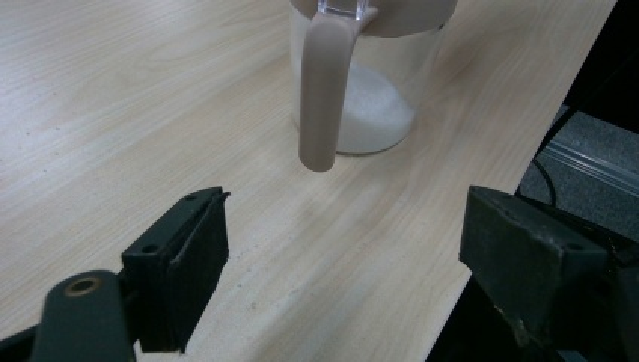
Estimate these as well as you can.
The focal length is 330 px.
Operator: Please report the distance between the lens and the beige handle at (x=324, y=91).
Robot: around 12.5 centimetres
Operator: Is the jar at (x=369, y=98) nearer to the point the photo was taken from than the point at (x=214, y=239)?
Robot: no
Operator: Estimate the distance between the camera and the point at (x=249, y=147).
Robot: around 19.9 centimetres
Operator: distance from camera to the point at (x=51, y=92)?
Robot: around 21.7 centimetres
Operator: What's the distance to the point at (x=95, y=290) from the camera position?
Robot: around 6.0 centimetres
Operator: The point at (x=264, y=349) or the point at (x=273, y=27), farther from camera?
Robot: the point at (x=273, y=27)
